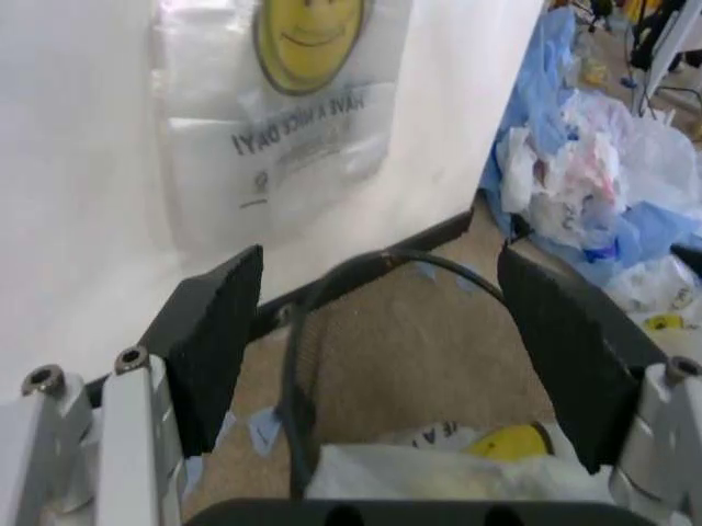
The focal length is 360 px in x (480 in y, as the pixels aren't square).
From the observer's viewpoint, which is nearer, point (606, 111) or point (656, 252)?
point (656, 252)

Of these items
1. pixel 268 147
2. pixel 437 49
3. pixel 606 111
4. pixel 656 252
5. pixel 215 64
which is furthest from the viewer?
pixel 606 111

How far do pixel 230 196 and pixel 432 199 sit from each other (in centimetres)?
53.9

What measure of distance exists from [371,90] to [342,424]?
1.186 ft

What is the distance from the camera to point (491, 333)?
2.596 feet

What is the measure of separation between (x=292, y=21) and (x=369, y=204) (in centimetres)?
32.5

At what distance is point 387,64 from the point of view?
48.5 cm

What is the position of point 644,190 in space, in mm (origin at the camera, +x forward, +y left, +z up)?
(946, -789, 152)

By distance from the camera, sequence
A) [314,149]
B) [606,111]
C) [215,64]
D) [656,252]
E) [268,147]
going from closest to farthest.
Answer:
[215,64]
[268,147]
[314,149]
[656,252]
[606,111]

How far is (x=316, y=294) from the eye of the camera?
0.607m

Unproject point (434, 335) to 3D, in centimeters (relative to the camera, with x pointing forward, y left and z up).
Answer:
(74.8, -17.9, -11.1)

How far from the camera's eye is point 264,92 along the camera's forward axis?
344mm

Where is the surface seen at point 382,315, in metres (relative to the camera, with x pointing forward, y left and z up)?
(0.680, -0.062, -0.071)

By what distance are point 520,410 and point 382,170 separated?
17.19 inches

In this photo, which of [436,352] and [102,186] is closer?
[102,186]

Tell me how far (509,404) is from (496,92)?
0.490 m

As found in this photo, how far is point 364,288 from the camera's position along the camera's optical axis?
711 millimetres

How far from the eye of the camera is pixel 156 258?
0.412 metres

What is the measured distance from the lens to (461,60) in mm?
618

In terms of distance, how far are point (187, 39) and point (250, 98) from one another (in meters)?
0.062

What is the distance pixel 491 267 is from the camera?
0.935m

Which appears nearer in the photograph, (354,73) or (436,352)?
(354,73)

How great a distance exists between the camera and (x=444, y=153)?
73.7 cm
